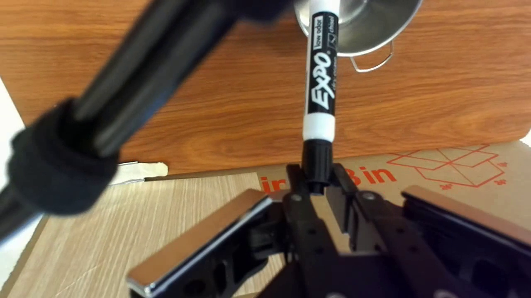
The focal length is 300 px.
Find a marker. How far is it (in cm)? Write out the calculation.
Position in the image: (321, 56)
Endpoints: (306, 96), (335, 97)
Apparent size = sqrt((335 - 306)**2 + (97 - 96)**2) = 29 px
Real size ~ 1.6 cm
Distance = focal length * real size / apparent size = 300 * 1.6 / 29 = 16.6 cm
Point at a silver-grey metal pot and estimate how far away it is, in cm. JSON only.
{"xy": [375, 20], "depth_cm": 25.6}
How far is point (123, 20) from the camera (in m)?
0.248
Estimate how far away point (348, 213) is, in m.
0.139
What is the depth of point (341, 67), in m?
0.305
